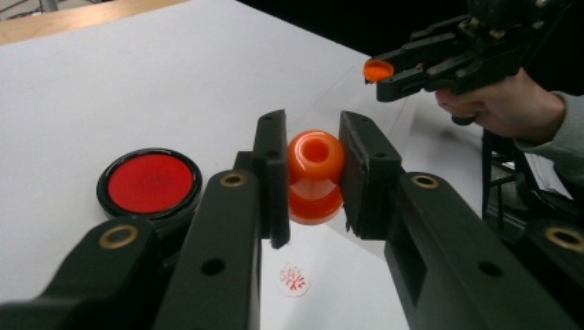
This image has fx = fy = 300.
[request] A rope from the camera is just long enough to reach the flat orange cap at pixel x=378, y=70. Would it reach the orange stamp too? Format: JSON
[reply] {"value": "yes"}
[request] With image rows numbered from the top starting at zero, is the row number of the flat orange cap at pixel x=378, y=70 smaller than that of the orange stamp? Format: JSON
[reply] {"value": "yes"}
